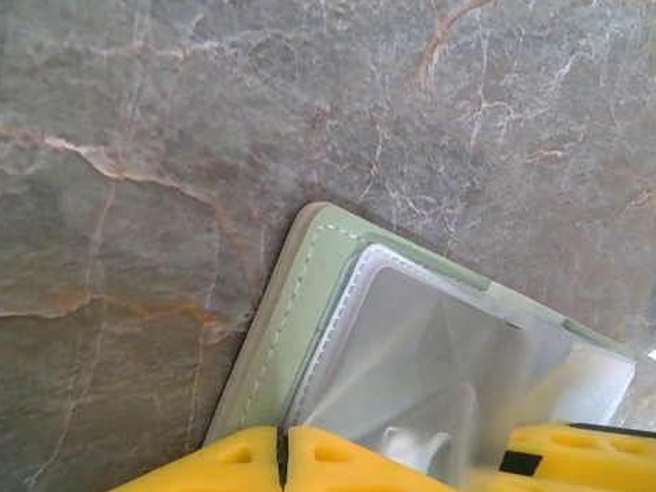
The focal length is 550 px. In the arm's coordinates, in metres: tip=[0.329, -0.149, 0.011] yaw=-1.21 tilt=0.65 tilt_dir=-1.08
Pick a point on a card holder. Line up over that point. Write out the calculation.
Card holder: pixel (303, 295)
Spot straight below the gripper: (263, 437)
Offset right in the picture: about 0.008 m
Offset up in the picture: about 0.027 m
Picture right, in the arm's axes = (cos(yaw), sin(yaw)) = (cos(-1.21), sin(-1.21)) = (0.353, -0.936)
Picture up, in the arm's axes = (-sin(yaw), cos(yaw)) = (0.936, 0.353)
Move = offset right * picture right + offset up * picture up = 0.008 * (0.353, -0.936) + 0.027 * (0.936, 0.353) = (0.028, 0.002) m
Goal = tip + move = (0.329, -0.149) + (0.028, 0.002) = (0.357, -0.147) m
Distance to move = sqrt(0.028^2 + 0.002^2) = 0.028 m
Already lined up (within 0.02 m)? 0.028 >= 0.02, so no
